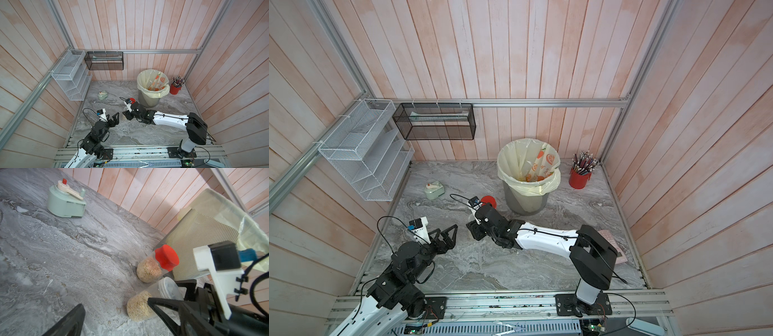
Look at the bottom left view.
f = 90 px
depth of the surface at (x=160, y=213): 0.627 m.
depth of the oatmeal at (x=138, y=307): 0.203 m.
depth of the surface at (x=198, y=252): 0.130 m.
depth of the red-lidded jar at (x=157, y=264): 0.269 m.
